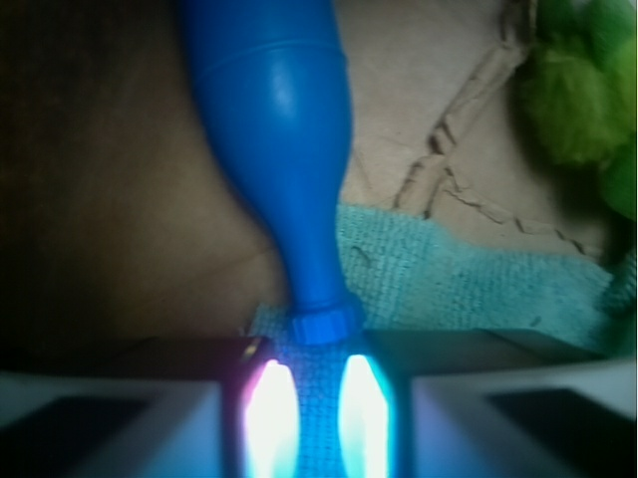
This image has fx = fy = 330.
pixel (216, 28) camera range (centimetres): 6
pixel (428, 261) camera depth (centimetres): 8
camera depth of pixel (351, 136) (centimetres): 7
